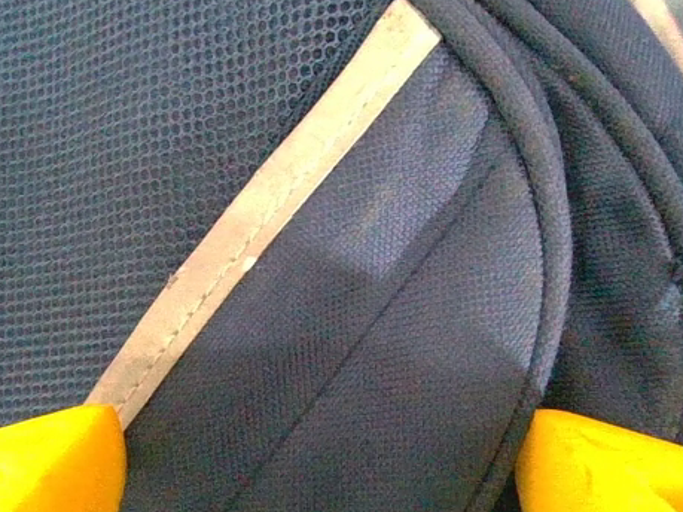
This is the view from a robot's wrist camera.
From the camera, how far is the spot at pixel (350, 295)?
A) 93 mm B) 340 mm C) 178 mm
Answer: A
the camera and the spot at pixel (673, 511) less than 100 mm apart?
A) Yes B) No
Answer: A
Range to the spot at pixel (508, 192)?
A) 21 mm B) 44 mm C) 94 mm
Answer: C
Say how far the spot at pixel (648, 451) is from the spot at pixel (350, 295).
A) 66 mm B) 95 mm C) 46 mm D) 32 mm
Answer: C
